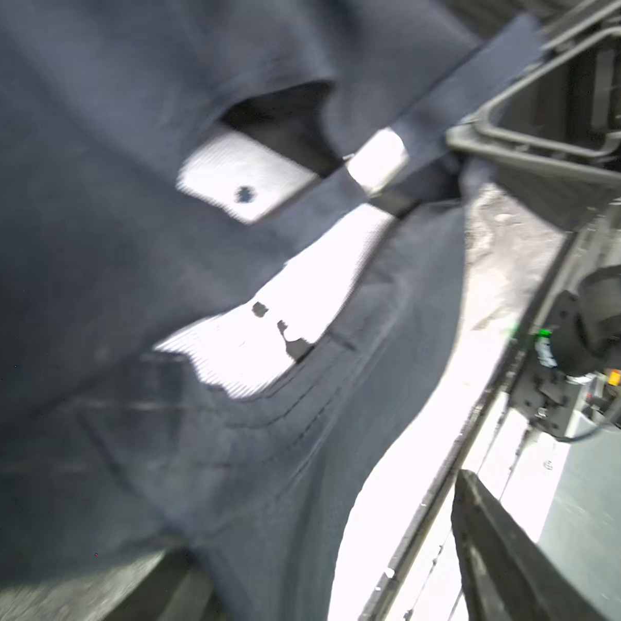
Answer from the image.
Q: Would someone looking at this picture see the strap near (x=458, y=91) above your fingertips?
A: Yes.
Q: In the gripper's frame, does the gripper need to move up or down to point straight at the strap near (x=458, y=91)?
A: You'd move up.
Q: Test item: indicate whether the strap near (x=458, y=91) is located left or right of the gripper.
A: Right!
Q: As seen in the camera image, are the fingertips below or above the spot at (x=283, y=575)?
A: The fingertips appear above the spot at (x=283, y=575) in the camera image.
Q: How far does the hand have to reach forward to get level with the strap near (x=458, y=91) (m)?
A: Around 0.092 metres forward.
